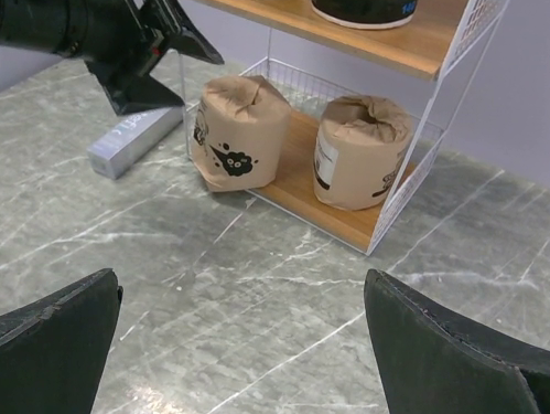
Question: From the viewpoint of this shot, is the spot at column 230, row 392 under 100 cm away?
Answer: Yes

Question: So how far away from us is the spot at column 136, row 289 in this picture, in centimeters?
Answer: 49.1 cm

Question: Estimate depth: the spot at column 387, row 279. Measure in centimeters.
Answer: 12.9 cm

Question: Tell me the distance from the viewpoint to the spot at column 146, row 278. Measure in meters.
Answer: 0.502 m

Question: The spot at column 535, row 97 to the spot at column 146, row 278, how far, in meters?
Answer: 0.570 m

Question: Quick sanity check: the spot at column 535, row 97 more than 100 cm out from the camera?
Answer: No

